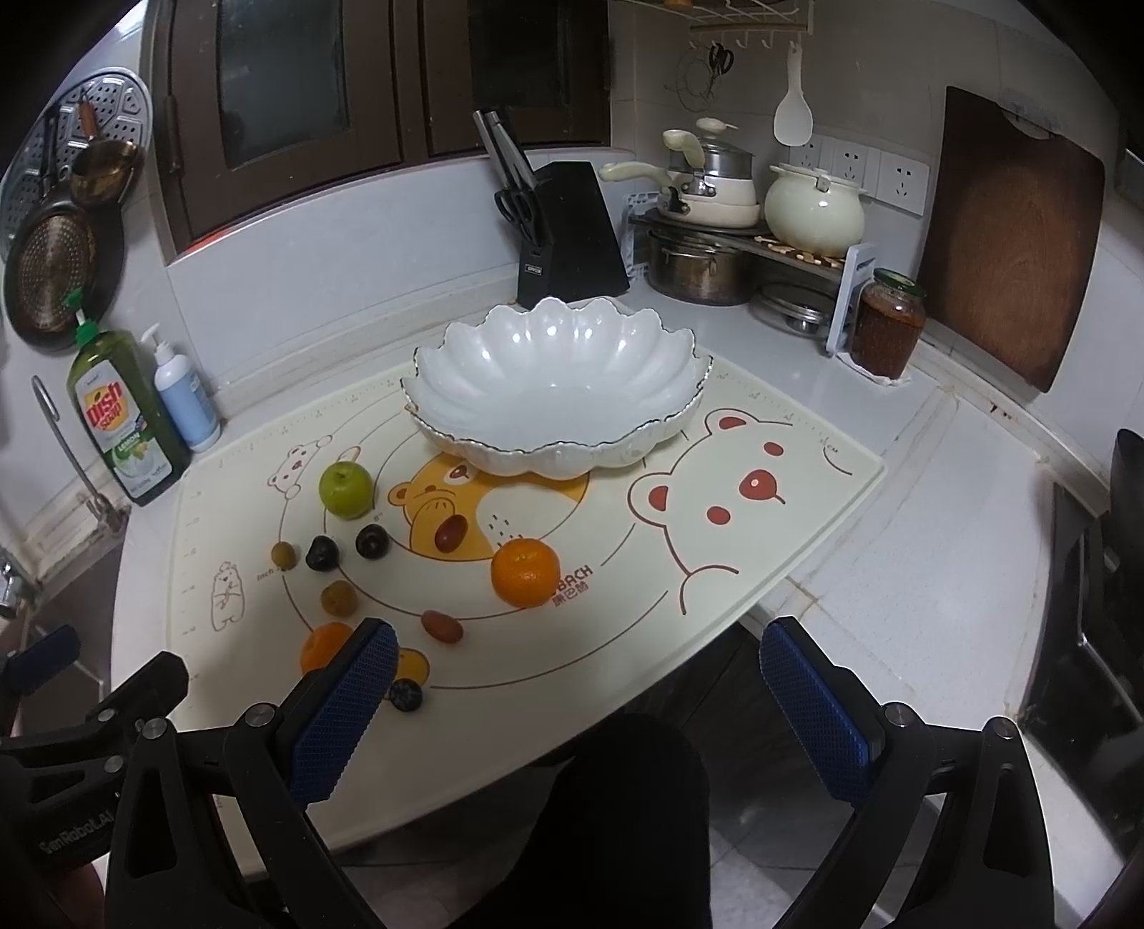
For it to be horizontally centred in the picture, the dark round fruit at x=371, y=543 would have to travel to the right.
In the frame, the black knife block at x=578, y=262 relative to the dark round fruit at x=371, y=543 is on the right.
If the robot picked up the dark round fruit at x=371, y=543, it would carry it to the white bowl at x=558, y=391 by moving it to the right in the frame.
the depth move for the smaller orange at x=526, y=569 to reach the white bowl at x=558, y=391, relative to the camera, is farther
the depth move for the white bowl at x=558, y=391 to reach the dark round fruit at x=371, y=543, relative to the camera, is closer
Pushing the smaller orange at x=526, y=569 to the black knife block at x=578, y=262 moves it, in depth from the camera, farther
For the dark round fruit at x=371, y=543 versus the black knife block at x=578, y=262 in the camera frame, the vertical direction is down.
